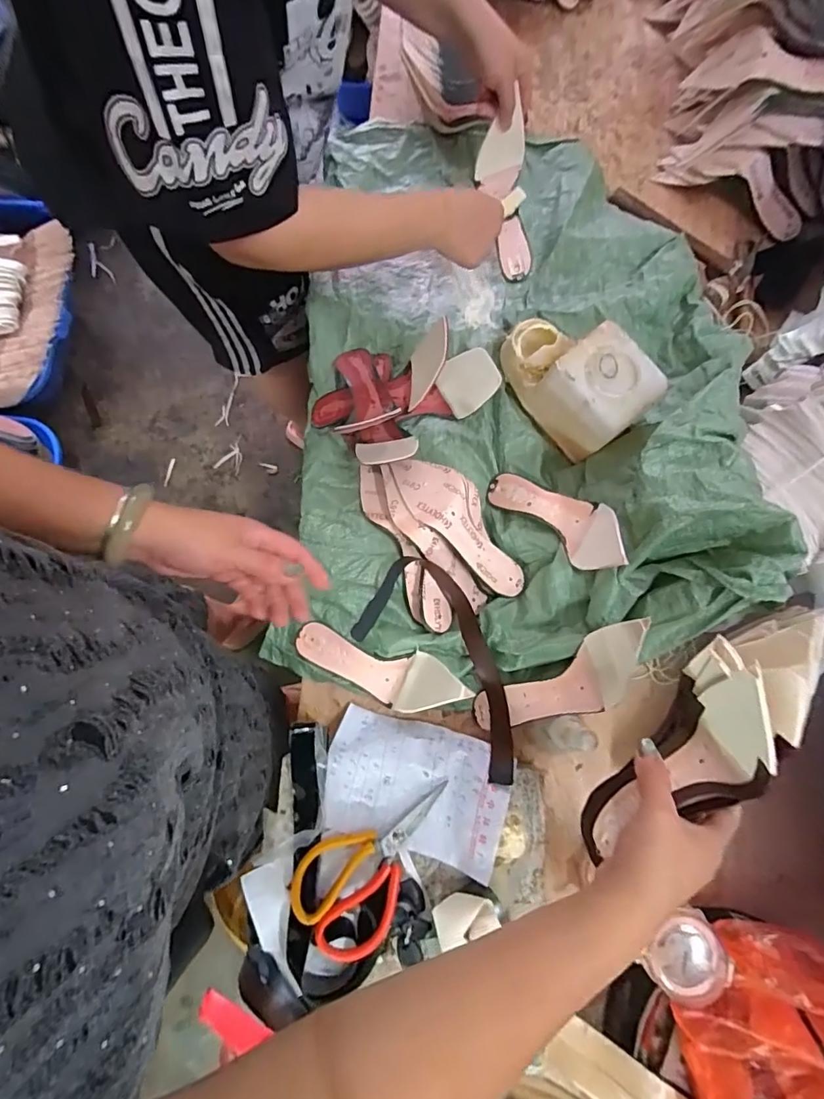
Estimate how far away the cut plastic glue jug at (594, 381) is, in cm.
64.7
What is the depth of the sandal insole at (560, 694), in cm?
55.4
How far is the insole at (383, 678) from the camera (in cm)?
60.1
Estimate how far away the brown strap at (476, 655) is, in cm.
60.1
